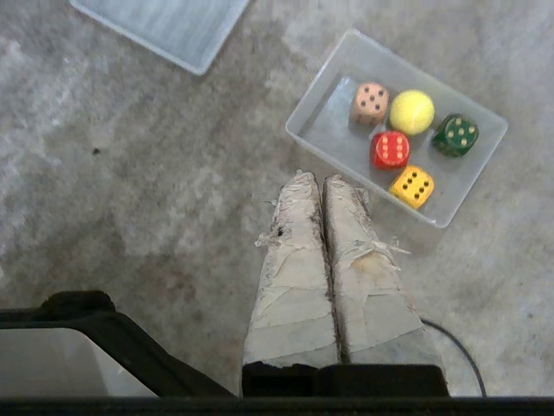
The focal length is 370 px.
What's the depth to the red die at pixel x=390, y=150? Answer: about 52.6 centimeters
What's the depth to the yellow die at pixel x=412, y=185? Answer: about 51.8 centimeters
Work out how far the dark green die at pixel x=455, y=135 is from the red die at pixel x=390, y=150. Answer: about 9.4 centimeters
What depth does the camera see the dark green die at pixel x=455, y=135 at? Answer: about 51.9 centimeters
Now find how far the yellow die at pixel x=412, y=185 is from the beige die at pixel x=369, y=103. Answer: about 13.4 centimeters
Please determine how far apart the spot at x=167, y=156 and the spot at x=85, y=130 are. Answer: about 14.6 centimeters
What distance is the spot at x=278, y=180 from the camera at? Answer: about 58.8 centimeters
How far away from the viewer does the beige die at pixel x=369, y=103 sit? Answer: about 53.3 centimeters
